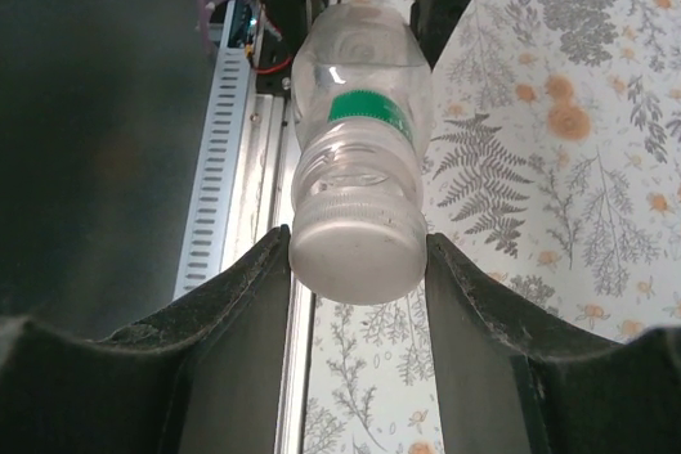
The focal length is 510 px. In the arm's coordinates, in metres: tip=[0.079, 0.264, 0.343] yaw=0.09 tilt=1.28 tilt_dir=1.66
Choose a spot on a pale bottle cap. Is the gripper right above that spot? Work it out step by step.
Pale bottle cap: pixel (354, 257)
Spot straight below the gripper: (359, 243)
Error right in the image ≈ -0.002 m
Error up in the image ≈ -0.006 m
Image right, in the arm's axes = (cos(yaw), sin(yaw)) = (cos(0.09), sin(0.09)) = (0.996, 0.090)
Image up, in the arm's axes = (-sin(yaw), cos(yaw)) = (-0.090, 0.996)
Move = error right × image right + error up × image up = -0.002 × (0.996, 0.090) + (-0.006) × (-0.090, 0.996) = (-0.001, -0.006) m
Goal = tip + move = (0.079, 0.264) + (-0.001, -0.006) = (0.078, 0.258) m
Distance to move = √((-0.001)² + (-0.006)²) = 0.006 m
Lined up (within 0.02 m)? 0.006 < 0.02, so yes
